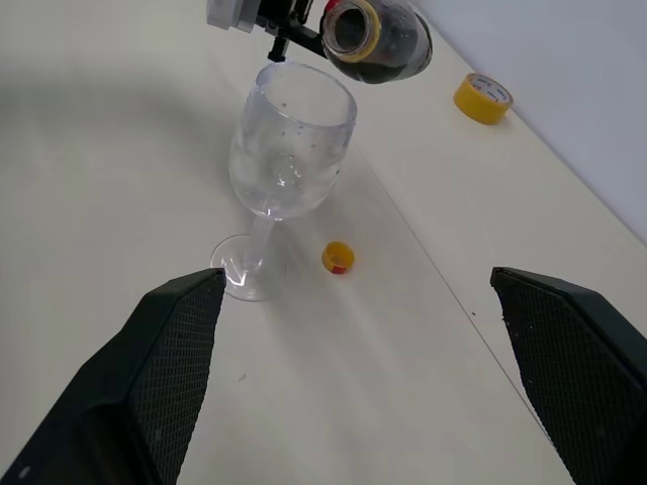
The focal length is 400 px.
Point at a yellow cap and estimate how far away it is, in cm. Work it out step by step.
Pixel: (339, 258)
Endpoints: (326, 246), (349, 269)
Span in pixels = sqrt((349 - 326)^2 + (269 - 246)^2) = 33 px
Physical span: about 3.0 cm
Distance from the camera = focal length * physical span / span in pixels = 400 * 3.0 / 33 = 36.4 cm
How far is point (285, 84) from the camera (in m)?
0.24
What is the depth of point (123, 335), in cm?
6.7
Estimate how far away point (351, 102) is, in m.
0.23
